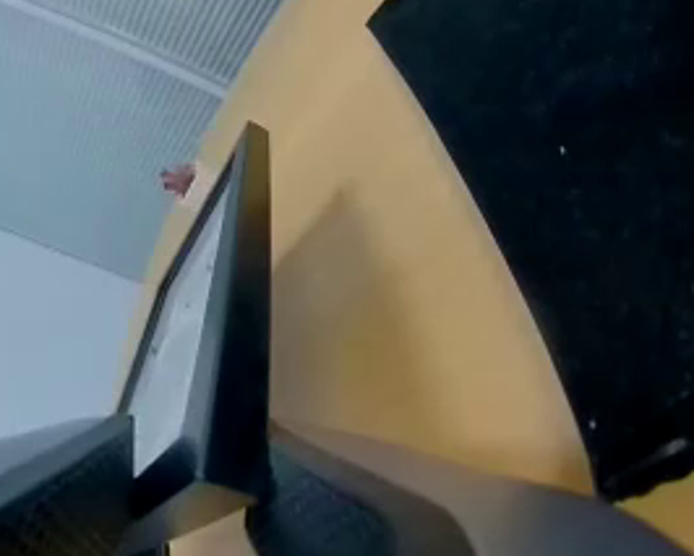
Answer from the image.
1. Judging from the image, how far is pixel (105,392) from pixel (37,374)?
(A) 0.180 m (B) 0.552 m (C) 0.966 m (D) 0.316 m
(D)
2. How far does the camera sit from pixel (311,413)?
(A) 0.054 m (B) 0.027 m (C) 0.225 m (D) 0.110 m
(C)
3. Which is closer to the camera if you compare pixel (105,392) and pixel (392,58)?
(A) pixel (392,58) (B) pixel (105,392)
(A)
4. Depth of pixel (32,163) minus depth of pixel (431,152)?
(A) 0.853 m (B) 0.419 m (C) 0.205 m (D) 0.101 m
(A)
